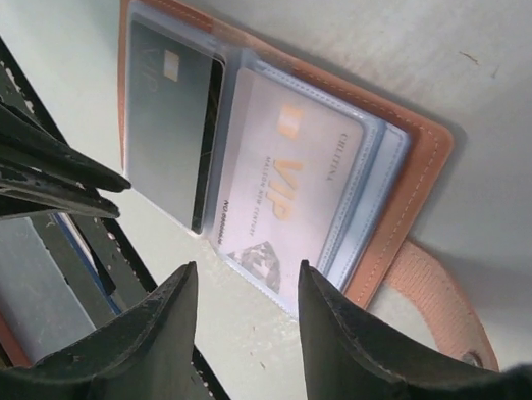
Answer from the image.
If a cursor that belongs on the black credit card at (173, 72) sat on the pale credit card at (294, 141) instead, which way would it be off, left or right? right
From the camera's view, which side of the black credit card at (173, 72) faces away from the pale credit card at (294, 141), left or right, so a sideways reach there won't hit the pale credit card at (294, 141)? left
